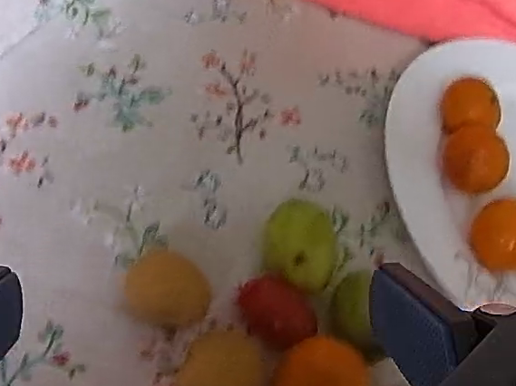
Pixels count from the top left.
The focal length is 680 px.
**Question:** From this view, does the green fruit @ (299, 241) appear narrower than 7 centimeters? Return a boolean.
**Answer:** True

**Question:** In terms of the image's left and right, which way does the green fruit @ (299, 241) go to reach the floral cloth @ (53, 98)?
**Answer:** Left.

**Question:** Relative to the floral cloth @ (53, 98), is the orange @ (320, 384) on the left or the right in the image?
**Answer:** Right.

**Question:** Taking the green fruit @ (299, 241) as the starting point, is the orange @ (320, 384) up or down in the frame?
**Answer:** Down.

